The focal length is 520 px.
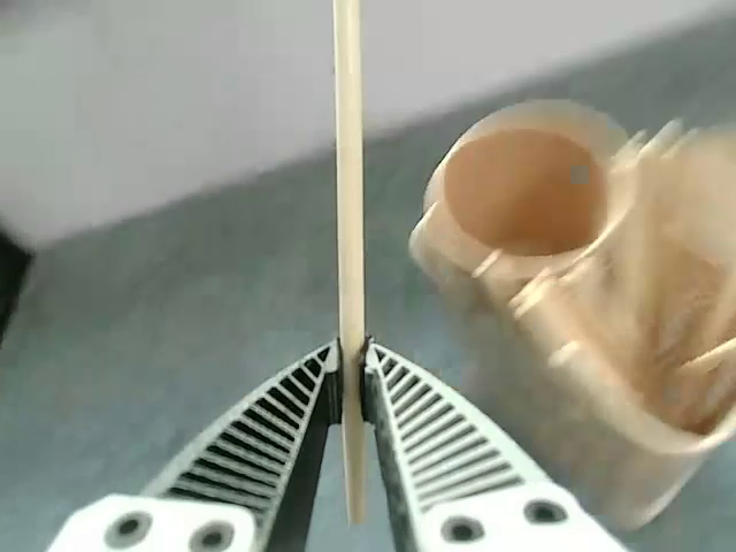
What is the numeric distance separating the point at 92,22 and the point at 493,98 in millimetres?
355

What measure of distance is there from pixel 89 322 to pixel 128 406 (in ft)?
0.378

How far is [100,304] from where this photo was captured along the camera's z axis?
1.681 feet

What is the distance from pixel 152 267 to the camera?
51.6cm

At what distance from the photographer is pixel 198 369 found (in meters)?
0.434

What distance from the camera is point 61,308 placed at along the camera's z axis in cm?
52.5

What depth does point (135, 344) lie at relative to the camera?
1.546 feet

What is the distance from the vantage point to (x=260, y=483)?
87 mm

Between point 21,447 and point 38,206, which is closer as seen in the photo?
point 21,447

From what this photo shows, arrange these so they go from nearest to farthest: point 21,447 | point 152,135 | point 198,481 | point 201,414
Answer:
point 198,481, point 201,414, point 21,447, point 152,135

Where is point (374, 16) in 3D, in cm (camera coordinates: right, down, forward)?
(0.6, -22.9, 46.1)

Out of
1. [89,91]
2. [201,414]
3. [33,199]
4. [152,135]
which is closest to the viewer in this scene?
[201,414]

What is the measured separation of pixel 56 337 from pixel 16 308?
0.266ft

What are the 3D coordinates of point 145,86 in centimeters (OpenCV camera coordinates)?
(-21.0, -17.9, 49.5)

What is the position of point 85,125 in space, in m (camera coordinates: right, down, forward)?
(-0.282, -0.150, 0.523)

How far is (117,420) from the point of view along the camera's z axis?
43.3 cm

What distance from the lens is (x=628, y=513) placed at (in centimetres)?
29.2

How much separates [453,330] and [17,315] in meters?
0.456

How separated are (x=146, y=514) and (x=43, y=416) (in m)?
0.473

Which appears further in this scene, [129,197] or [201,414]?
[129,197]

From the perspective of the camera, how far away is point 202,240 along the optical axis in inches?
20.16

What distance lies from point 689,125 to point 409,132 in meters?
0.229

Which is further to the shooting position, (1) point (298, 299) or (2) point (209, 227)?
(2) point (209, 227)
